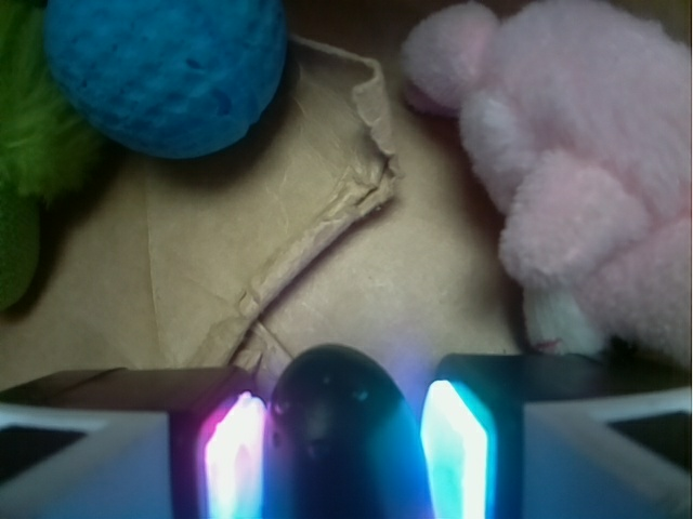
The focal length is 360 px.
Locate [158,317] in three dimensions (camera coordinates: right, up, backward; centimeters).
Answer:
(-3.4, -1.0, -7.0)

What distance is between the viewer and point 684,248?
0.037 meters

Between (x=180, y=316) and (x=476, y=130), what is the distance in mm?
62

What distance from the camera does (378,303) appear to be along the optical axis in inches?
2.60

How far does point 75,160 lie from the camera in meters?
0.067

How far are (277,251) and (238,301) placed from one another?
0.039 feet

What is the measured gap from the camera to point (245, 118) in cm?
5.8

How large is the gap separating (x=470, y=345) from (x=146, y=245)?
0.219 feet

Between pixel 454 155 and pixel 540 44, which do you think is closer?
pixel 540 44

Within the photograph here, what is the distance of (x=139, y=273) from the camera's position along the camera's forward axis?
7.2 cm

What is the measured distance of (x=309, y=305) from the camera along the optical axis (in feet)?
0.220

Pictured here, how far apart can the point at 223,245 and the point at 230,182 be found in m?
0.014

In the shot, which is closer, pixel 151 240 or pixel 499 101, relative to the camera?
pixel 499 101

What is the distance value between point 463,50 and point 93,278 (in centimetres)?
8.2

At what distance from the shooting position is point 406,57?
6.3 cm

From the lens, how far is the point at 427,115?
0.233 feet

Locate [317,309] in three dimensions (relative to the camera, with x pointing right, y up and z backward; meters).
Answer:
(-0.002, -0.008, -0.067)

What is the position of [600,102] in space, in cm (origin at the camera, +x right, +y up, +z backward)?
(3.4, 2.0, -4.1)

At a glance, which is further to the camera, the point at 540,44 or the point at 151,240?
the point at 151,240

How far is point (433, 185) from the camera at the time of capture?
69mm

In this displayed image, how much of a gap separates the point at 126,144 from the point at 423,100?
0.053 meters
